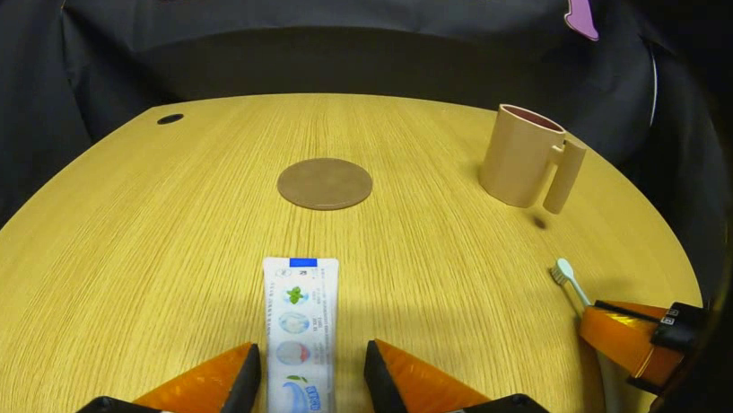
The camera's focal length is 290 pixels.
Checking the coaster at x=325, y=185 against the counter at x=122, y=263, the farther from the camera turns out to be the coaster.
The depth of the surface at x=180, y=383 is 7.3 cm.
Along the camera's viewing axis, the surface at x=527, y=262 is 21.1 cm out.
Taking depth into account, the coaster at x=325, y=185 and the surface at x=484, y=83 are 54.0 cm apart.
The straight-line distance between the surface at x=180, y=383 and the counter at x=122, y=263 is 14.4 cm.
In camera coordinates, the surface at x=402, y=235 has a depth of 22.2 cm.
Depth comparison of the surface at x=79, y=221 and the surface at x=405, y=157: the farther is the surface at x=405, y=157.
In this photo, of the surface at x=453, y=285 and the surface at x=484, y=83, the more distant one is the surface at x=484, y=83.
